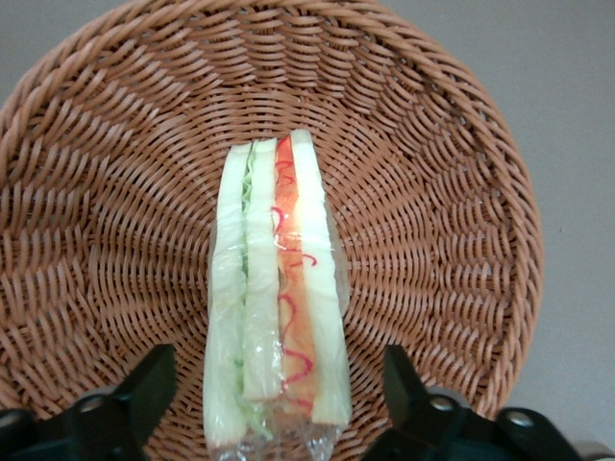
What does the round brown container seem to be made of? Woven wicker or rattan
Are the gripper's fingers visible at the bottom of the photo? Yes, two dark gripper fingers are visible along the bottom edge.
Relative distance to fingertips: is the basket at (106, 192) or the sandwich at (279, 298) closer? the sandwich
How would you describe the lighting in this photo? The lighting is soft and fairly even, with no harsh shadows.
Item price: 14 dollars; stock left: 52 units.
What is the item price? 14 dollars
